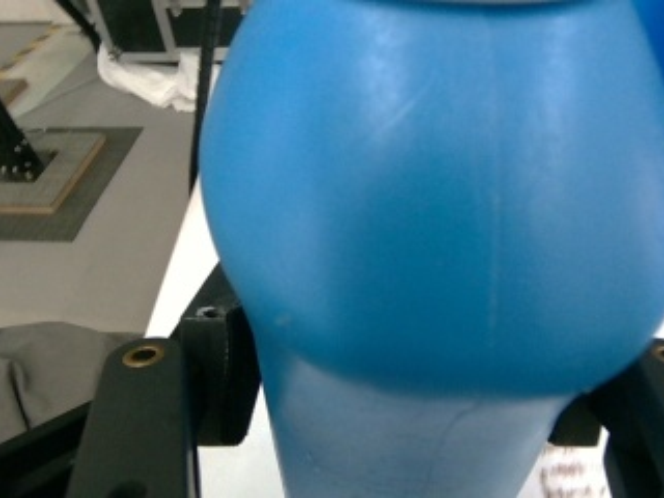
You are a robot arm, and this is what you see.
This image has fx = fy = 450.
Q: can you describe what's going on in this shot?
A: a smooth blue plastic object, wide at the top and narrower below, fills most of the view between two black gripper fingers. there's a white surface beneath it, and a grey floor with some dark equipment and a bunched-up white material in the background. some dark grey fabric shows at the lower left.
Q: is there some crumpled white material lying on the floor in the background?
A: yes, there's a crumpled white piece on the floor near the top left.
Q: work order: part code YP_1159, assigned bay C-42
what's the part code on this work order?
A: the part code is YP_1159.
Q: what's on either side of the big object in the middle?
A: black gripper fingers
Q: So how far is point (x=115, y=306) from the bottle near (x=436, y=208)? I need it in cm. Leave out the unit.
A: 122.2
